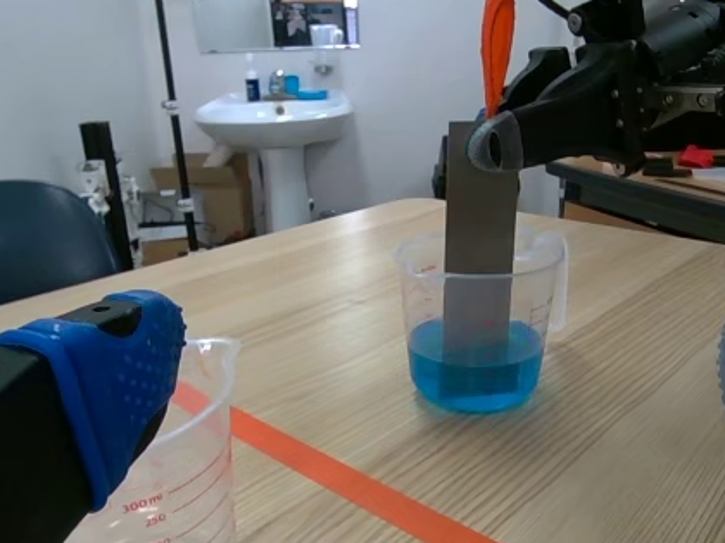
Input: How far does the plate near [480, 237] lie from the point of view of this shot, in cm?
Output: About 38.3 cm from the camera.
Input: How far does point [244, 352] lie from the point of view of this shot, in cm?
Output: About 46.6 cm from the camera.
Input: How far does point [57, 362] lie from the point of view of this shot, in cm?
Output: About 8.6 cm from the camera.
